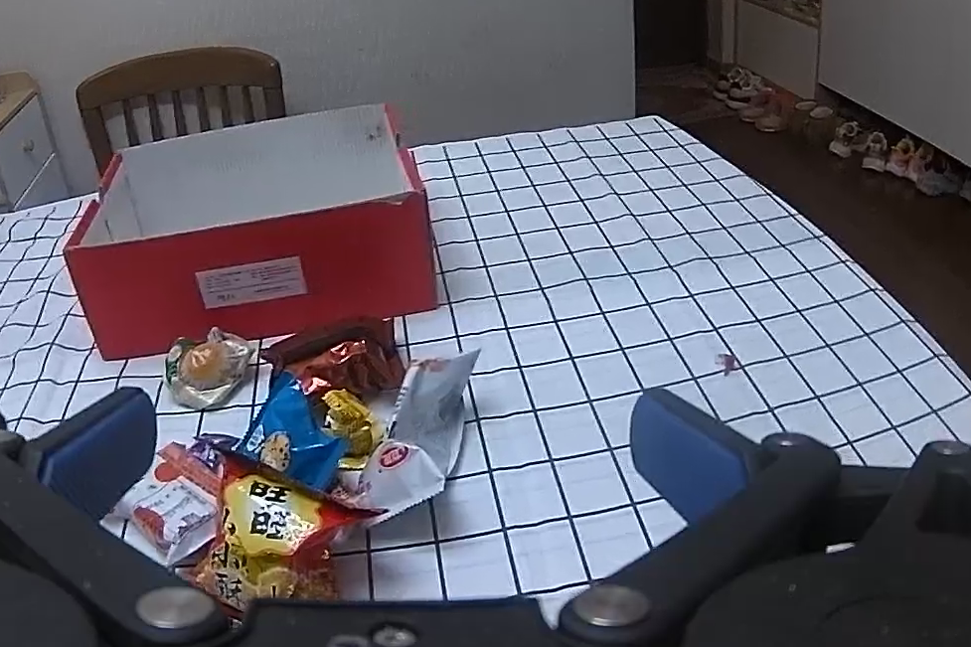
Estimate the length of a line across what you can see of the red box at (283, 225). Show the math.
Real span ≈ 27.4 cm
Endpoints: (65, 262), (426, 202)
Span in pixels = √((426 − 65)² + (262 − 202)²) = 366 px
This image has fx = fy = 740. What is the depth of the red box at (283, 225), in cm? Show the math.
Depth = focal length × real span ÷ span in pixels = 740 × 27.4 ÷ 366 = 55.4 cm
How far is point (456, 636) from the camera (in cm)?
5.4
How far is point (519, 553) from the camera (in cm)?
36.6
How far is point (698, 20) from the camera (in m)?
3.150
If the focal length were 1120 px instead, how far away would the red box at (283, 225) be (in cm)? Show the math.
Depth = focal length × real span ÷ span in pixels = 1120 × 27.4 ÷ 366 = 83.8 cm
